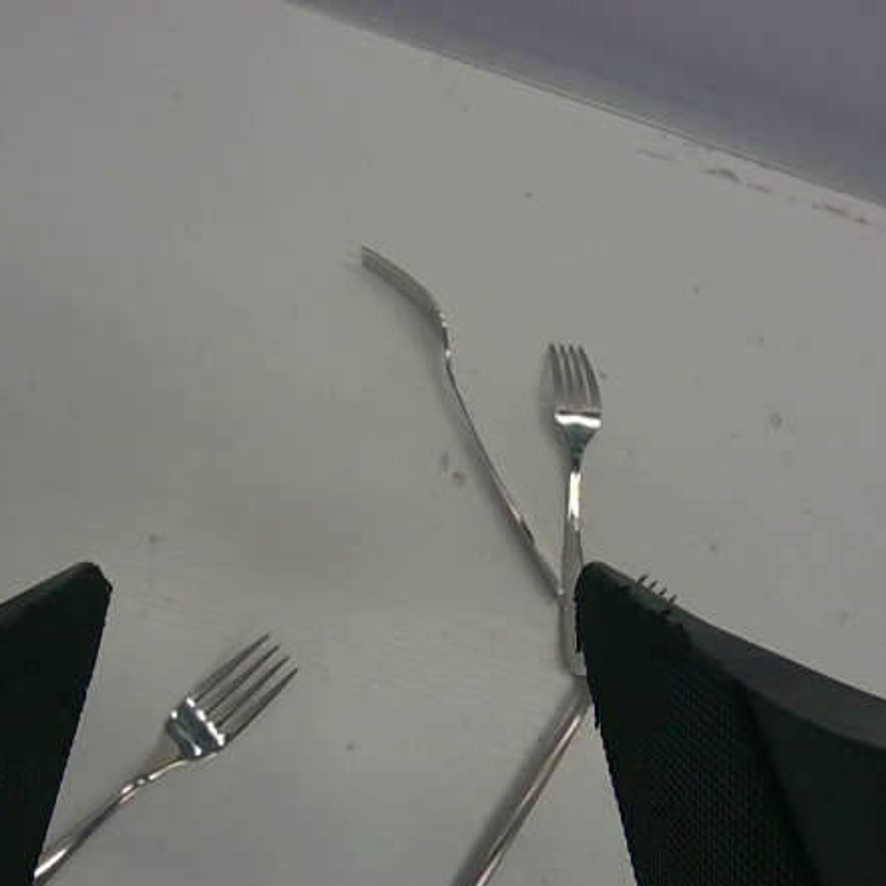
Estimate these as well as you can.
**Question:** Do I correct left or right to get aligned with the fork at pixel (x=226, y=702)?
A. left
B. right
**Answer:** A. left

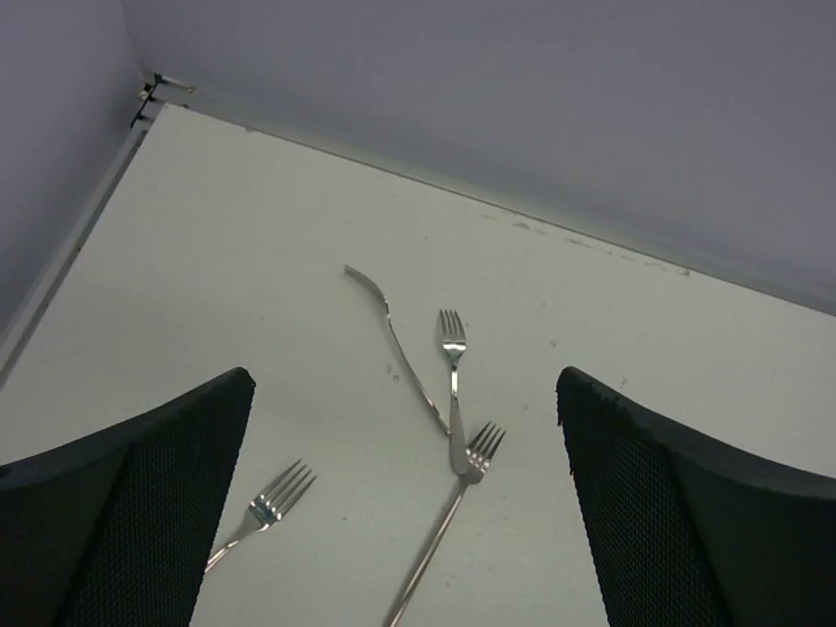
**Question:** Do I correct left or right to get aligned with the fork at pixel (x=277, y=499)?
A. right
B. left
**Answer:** B. left

